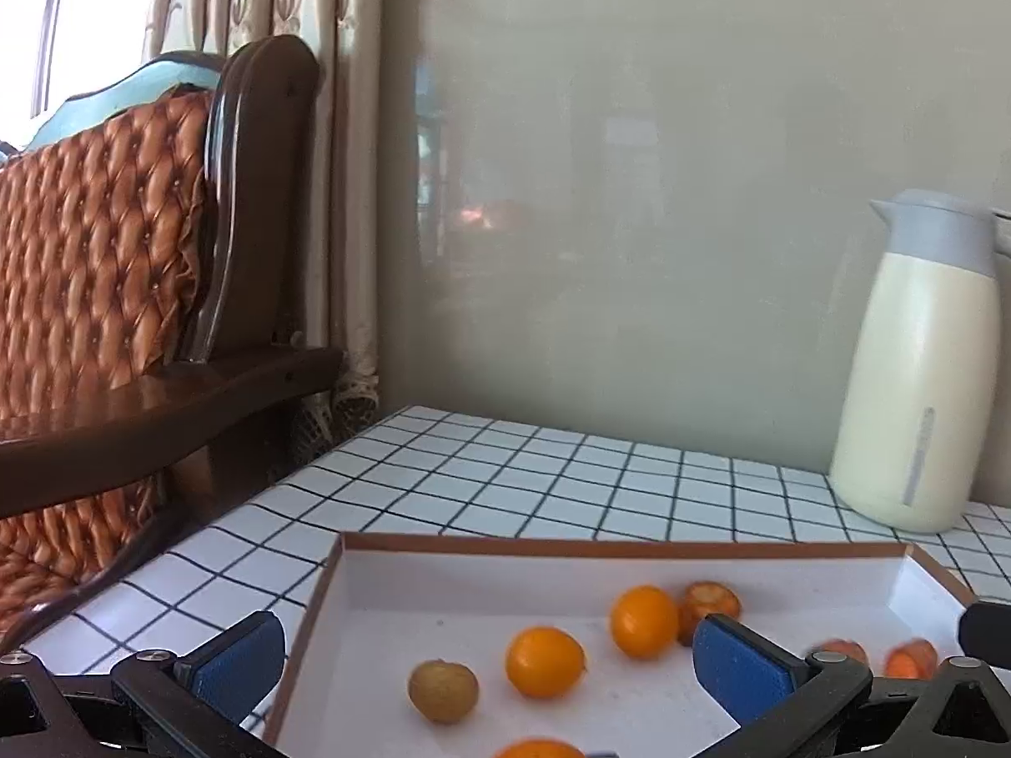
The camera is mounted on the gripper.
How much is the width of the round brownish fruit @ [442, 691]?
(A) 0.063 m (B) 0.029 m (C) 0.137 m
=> B
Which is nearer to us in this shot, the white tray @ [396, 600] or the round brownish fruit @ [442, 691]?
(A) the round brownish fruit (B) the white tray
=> A
